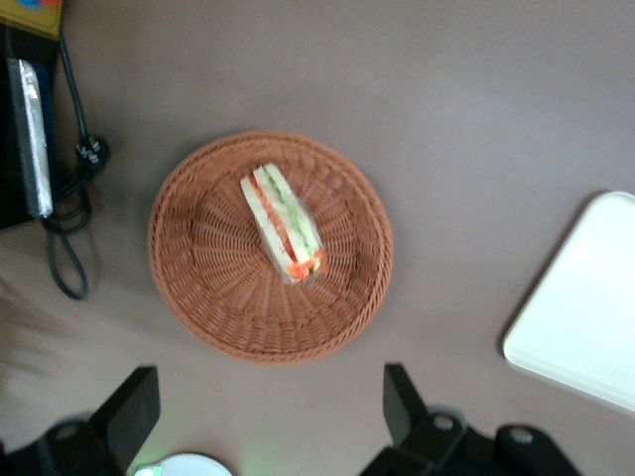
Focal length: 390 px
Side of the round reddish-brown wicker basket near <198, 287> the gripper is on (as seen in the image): right
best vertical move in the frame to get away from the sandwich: down
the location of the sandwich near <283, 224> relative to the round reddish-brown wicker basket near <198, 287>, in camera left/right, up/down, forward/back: 12.3 cm right, 7.8 cm up and 10.9 cm back
